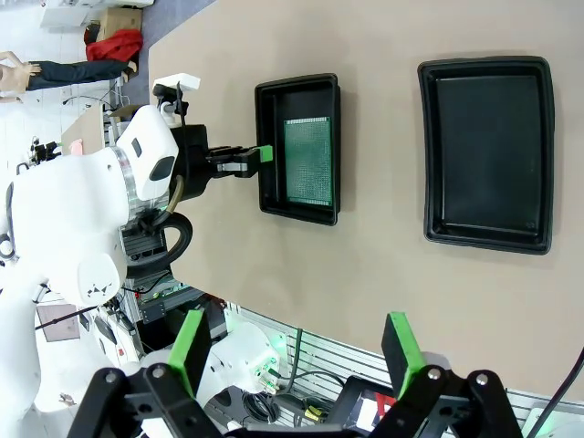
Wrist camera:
Operator: What's the range from the camera to the spot at pixel (424, 248)? Give it in inches.
Robot: 14.5 in
Operator: Estimate depth: the spot at pixel (383, 177). Give it in inches.
Robot: 15.1 in
Operator: For this image, determine the depth of the spot at pixel (416, 324). Give it in inches.
Robot: 15.5 in
Operator: Tell me the distance from the viewpoint to the spot at pixel (289, 395). Give it in inches.
Robot: 30.8 in
Operator: the camera and the spot at pixel (258, 125) less than 10 in apart? Answer yes or no.
Robot: no
Operator: Judge whether the spot at pixel (338, 256) lies more than 30 in away from the camera. Answer yes or no.
Robot: no
